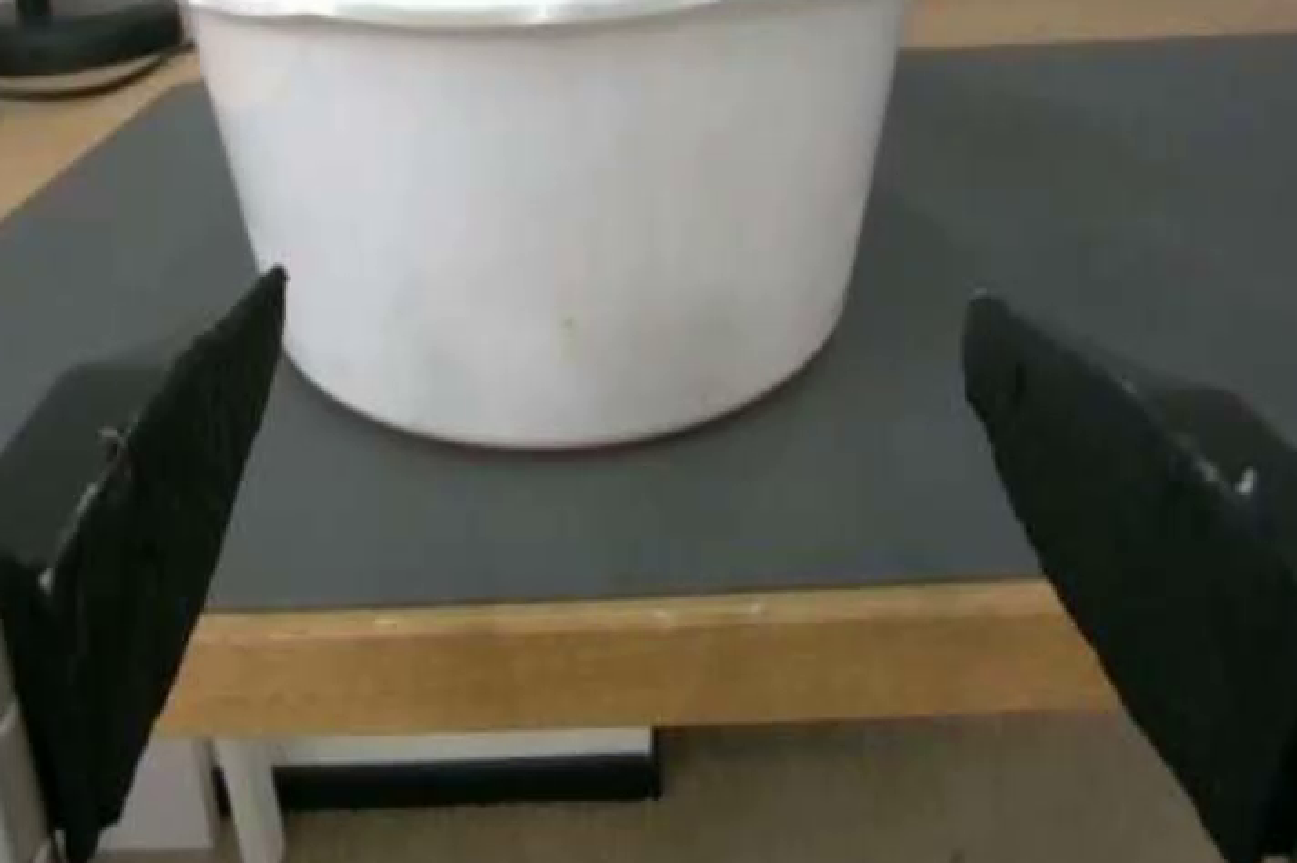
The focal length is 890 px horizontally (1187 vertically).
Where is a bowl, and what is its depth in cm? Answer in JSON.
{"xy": [554, 155], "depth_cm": 19.8}
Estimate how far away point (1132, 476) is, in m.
0.09
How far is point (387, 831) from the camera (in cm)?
107.6
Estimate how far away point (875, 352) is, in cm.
26.7
